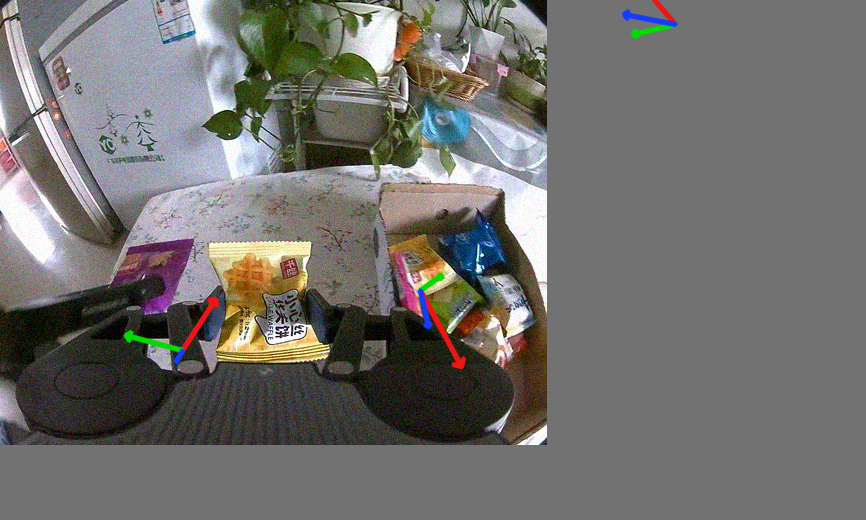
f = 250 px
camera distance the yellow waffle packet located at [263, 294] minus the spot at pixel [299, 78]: -197 millimeters
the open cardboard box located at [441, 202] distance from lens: 254 millimeters
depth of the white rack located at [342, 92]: 336 millimeters
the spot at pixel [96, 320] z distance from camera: 113 millimeters
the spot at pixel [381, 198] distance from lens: 260 millimeters
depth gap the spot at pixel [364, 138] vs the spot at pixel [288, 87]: 235 millimeters
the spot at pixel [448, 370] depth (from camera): 45 millimeters
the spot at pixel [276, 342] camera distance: 113 millimeters
